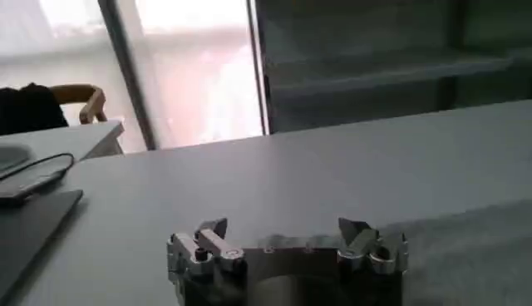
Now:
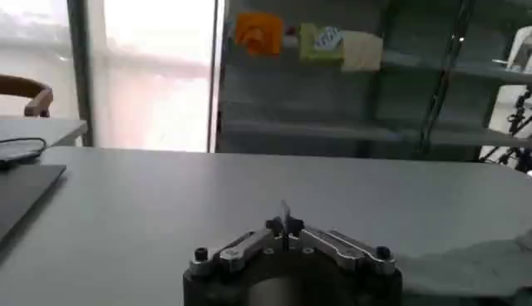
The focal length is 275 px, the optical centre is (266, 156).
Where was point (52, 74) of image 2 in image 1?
[100, 73]
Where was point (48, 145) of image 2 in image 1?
[76, 161]
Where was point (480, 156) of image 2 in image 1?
out of view
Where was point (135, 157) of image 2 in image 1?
[168, 160]
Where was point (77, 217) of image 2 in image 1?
[85, 273]
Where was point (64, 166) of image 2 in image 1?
[80, 191]
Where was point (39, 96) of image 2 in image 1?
[92, 99]
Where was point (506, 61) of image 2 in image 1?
out of view
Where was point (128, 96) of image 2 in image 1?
[173, 81]
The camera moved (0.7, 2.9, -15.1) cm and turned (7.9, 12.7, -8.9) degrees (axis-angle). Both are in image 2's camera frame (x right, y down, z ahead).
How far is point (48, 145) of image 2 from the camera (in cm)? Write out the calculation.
Same point in image 1: (76, 161)
Lens distortion: small
Without the rotation = (76, 161) rotated by (-7.9, -12.7, 8.9) degrees = (-35, 163)
Disparity in x = -35 - 48 = -83 px
Pixels from centre = -35 - 266 = -301 px
Depth = (focal length * move right - pixels from centre * move ahead) / disparity = (275 * 0.7 - (-301) * (-15.1)) / (-83) = (192.5 - 4545.1) / (-83) = -4352.6 / (-83) = 52.4 cm
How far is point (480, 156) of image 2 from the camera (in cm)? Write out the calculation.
Same point in image 1: out of view, so can't triangulate
Estimated depth ≈ 205.9 cm
